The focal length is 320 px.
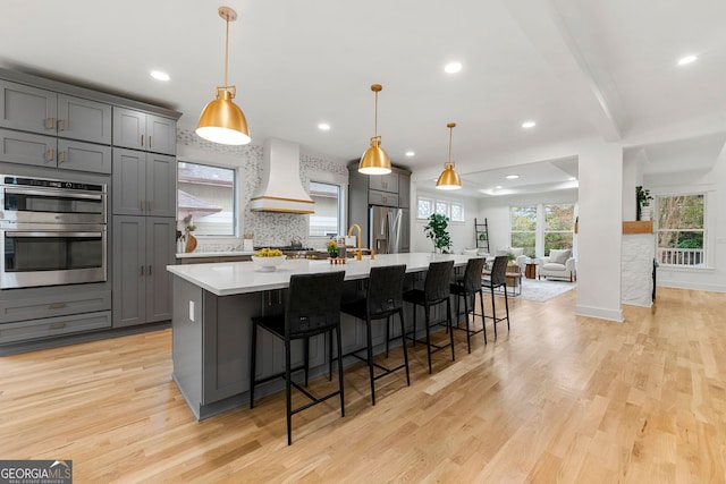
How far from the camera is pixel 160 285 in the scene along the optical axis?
380cm

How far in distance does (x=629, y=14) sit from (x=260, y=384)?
367 cm

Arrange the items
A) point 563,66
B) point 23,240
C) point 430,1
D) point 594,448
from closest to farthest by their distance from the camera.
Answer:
1. point 594,448
2. point 430,1
3. point 563,66
4. point 23,240

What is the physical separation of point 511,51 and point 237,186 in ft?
13.6

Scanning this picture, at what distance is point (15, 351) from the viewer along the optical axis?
3.02 m

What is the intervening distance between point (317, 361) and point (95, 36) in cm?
314

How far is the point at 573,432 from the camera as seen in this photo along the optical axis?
1.91 m

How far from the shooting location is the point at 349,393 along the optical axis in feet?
7.68

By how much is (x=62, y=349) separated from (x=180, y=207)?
7.12 ft

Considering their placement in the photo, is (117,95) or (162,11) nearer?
(162,11)

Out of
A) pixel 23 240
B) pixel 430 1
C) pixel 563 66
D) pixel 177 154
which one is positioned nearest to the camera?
pixel 430 1

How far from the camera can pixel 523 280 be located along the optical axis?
27.8 ft

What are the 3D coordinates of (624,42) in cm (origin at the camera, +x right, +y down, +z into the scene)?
(209, -160, 253)

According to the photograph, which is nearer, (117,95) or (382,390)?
(382,390)

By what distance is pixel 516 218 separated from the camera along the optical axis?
10.5 m

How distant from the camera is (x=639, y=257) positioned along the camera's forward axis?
17.0 ft

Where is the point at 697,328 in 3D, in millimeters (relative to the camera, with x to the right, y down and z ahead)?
(4346, 1121, 4121)

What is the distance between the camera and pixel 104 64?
9.59 feet

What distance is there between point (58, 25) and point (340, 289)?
116 inches

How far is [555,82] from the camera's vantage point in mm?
3123

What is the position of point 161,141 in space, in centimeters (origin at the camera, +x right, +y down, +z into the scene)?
(-241, -121, 379)

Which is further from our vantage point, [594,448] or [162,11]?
[162,11]

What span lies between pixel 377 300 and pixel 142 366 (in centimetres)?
217
